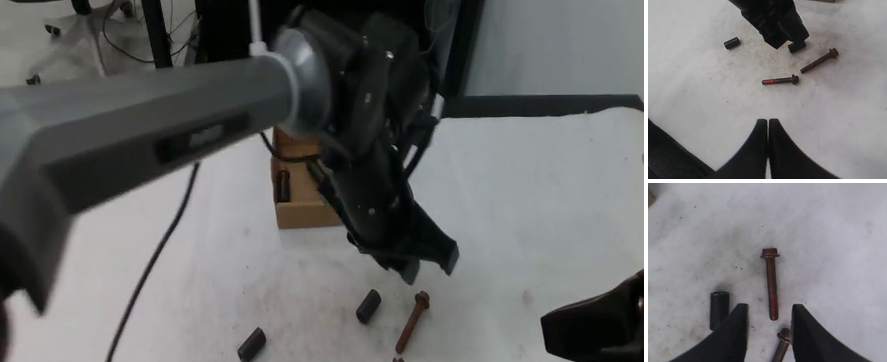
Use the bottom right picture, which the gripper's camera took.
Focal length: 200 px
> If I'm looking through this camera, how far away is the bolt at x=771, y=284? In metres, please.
About 0.200 metres from the camera.
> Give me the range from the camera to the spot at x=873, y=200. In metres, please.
Close to 0.233 metres.
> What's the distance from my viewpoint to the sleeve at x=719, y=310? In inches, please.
I'd estimate 7.2 inches.
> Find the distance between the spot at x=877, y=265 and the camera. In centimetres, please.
Depth: 23.7 centimetres.
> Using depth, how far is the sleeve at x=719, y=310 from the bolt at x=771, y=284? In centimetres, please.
Approximately 5.4 centimetres.
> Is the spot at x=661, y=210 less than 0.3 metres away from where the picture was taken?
Yes
